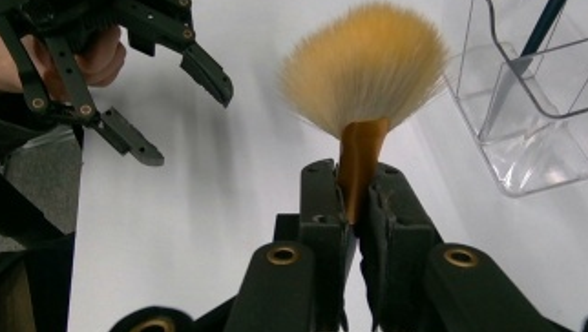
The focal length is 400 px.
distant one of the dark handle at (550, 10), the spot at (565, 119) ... The dark handle at (550, 10)
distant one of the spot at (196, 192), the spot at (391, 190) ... The spot at (196, 192)
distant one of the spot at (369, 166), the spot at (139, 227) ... The spot at (139, 227)
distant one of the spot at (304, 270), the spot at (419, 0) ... The spot at (419, 0)
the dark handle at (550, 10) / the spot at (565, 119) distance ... 8 cm
